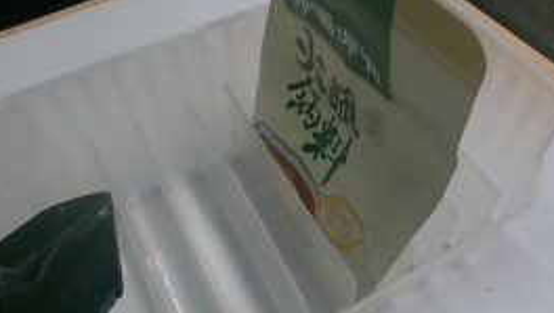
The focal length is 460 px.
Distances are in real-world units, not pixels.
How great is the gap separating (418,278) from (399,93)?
13.4cm

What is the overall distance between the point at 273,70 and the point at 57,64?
8.97 inches

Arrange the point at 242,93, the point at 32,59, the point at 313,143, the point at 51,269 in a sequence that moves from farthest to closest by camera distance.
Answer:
1. the point at 32,59
2. the point at 242,93
3. the point at 313,143
4. the point at 51,269

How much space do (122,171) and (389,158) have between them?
158 millimetres

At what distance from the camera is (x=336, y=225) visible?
0.630 feet

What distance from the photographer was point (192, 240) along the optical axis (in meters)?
0.258

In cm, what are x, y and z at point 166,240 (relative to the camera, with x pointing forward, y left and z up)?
(25.8, 6.1, -4.7)

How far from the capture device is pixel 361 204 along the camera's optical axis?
0.577ft

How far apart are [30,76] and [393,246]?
30.9cm

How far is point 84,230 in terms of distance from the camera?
0.247 feet

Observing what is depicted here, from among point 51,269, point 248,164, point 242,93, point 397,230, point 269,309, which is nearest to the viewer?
point 51,269

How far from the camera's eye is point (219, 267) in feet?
0.811

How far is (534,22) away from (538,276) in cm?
134.9

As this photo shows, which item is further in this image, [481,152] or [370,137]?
[481,152]

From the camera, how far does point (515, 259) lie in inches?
9.48

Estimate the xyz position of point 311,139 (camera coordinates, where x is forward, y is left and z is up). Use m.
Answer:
(0.198, -0.015, 0.007)

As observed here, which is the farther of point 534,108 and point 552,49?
point 552,49

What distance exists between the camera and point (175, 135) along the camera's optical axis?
0.844 feet

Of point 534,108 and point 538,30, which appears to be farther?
point 538,30

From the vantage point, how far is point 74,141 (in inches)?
9.07

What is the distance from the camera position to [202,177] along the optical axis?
281 millimetres

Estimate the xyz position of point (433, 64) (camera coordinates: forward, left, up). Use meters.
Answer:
(0.123, -0.043, 0.025)

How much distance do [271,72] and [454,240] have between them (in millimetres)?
114
